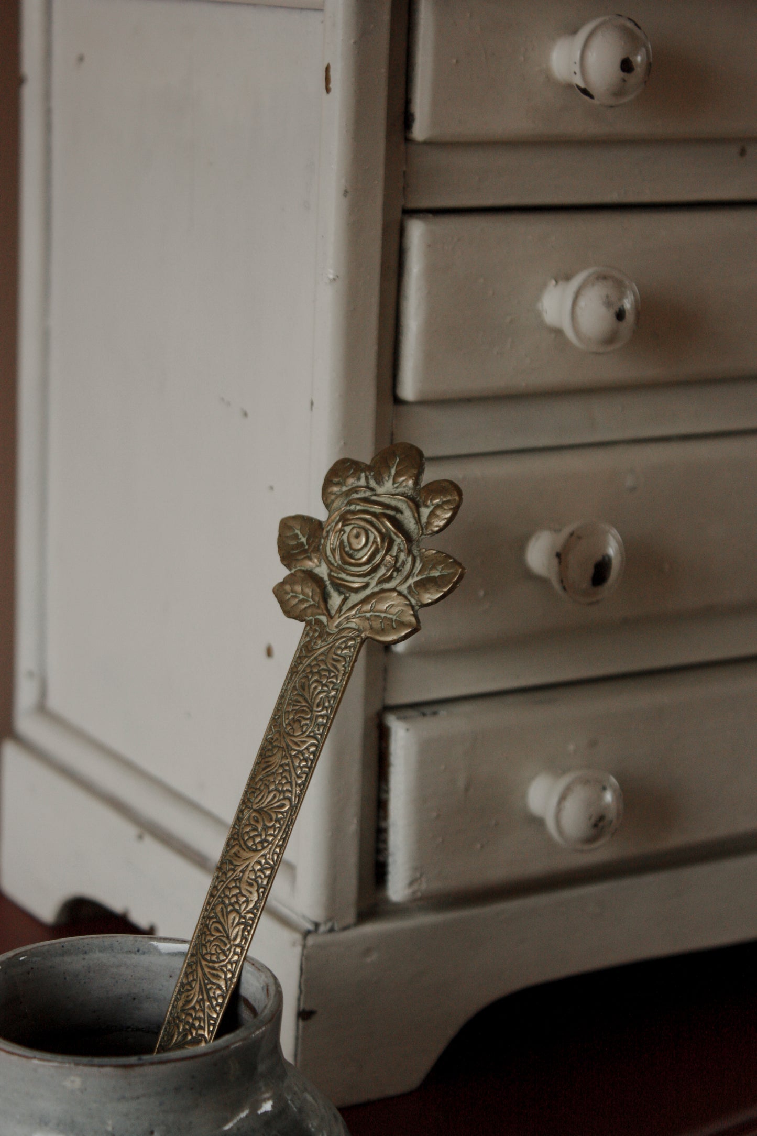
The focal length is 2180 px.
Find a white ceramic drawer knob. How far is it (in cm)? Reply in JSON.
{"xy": [604, 60], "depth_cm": 69.2}
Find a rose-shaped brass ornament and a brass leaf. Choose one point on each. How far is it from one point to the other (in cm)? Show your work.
Rose-shaped brass ornament: pixel (338, 620), depth ≈ 68.8 cm
Brass leaf: pixel (385, 617), depth ≈ 68.0 cm
Gap across the image ≈ 1.5 cm
Depth gap = 68.8 − 68.0 = 0.8 cm
Distance = √(gap across the image² + depth gap²) = √(1.5² + 0.8²) = 1.7 cm
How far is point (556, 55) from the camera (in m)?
0.708
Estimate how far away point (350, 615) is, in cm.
68.6
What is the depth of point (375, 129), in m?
0.692
